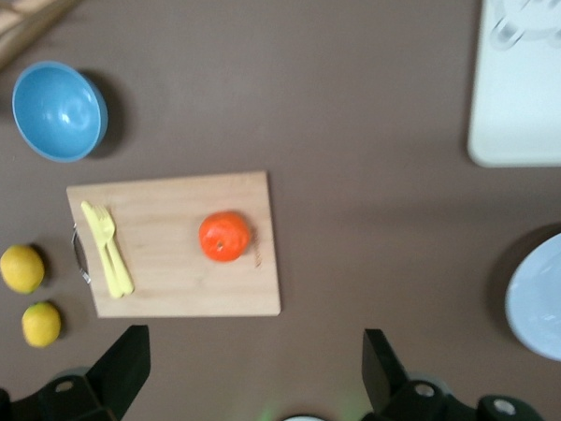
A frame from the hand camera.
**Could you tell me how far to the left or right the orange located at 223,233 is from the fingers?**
7.0 centimeters to the left

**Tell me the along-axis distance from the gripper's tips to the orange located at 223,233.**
Around 35.5 centimeters

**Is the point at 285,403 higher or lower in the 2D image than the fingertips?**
Lower

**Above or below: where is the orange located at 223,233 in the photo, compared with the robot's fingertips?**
Above

